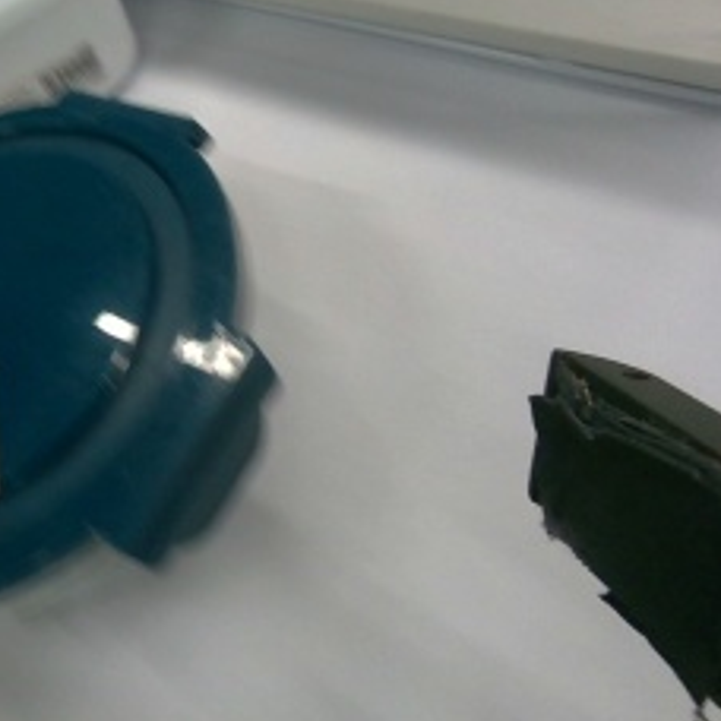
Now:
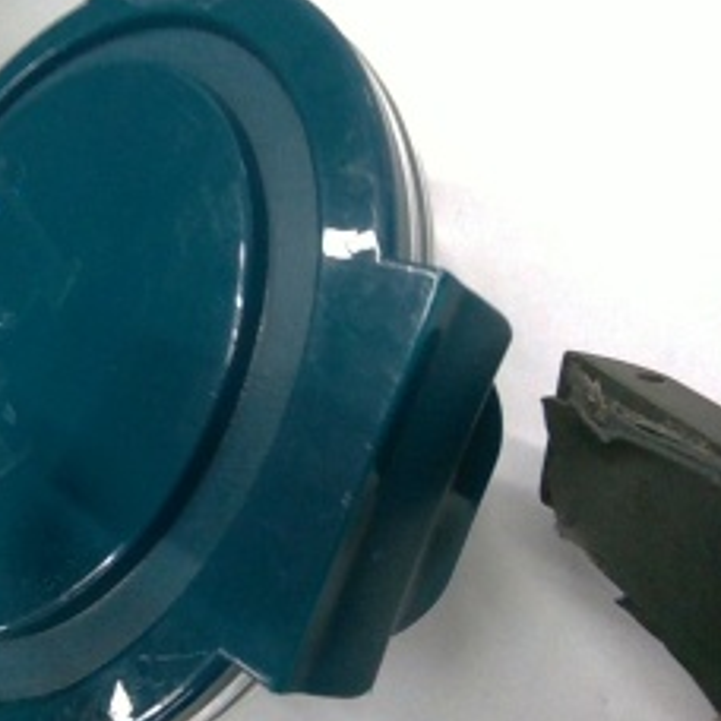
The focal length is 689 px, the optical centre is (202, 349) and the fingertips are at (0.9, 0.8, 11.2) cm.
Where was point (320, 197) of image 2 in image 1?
[196, 286]
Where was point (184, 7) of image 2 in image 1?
[130, 138]
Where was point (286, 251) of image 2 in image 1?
[167, 310]
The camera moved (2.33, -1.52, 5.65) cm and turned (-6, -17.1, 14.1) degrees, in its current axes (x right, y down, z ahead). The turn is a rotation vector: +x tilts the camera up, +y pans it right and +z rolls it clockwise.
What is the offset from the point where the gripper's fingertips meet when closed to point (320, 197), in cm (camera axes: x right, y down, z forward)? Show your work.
Same point in image 1: (196, 286)
Lens distortion: small
Without the rotation = (196, 286) rotated by (6, 17.1, -14.1) degrees = (381, 186)
Parallax in x = 381 - 320 = 61 px
Pixels from centre = 381 - 202 = 179 px
Depth = (focal length × move right - pixels from centre × move ahead) / parallax = (689 × 2.33 - 179 × 5.65) / 61 = (1605.37 - 1011.35) / 61 = 594.02 / 61 = 9.7 cm
Right of the camera = (x - centre x) × depth / focal length = (320 - 202) × 9.7 / 689 = 1.7 cm
Down from the camera = (y - centre y) × depth / focal length = (197 - 349) × 9.7 / 689 = -2.1 cm
From the fingertips = (right, down, depth) - fingertips = (1.7, -2.1, 9.7) - (0.9, 0.8, 11.2) = (0.8, -2.9, -1.5) cm
Is that point where the fingertips would close? no
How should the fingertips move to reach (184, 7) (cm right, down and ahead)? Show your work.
Same point in image 1: (130, 138)
Lens distortion: small
Without the rotation = (130, 138) rotated by (6, 17.1, -14.1) degrees = (276, 55)
Parallax in x = 276 - 184 = 92 px
Pixels from centre = 276 - 202 = 74 px
Depth = (focal length × move right - pixels from centre × move ahead) / parallax = (689 × 2.33 - 74 × 5.65) / 92 = (1605.37 - 418.1) / 92 = 1187.27 / 92 = 12.9 cm
Right of the camera = (x - centre x) × depth / focal length = (184 - 202) × 12.9 / 689 = -0.3 cm
Down from the camera = (y - centre y) × depth / focal length = (7 - 349) × 12.9 / 689 = -6.4 cm
From the fingertips = (right, down, depth) - fingertips = (-0.3, -6.4, 12.9) - (0.9, 0.8, 11.2) = (-1.2, -7.2, 1.7) cm
Is that point where the fingertips would close? no
